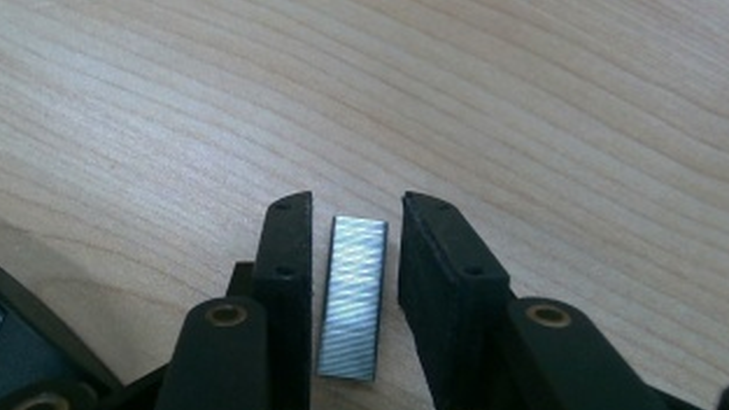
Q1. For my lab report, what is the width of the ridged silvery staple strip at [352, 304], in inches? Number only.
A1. 0.4

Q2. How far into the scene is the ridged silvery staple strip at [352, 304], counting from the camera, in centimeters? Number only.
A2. 11.0

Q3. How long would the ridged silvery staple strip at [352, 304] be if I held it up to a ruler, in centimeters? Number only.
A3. 3.3

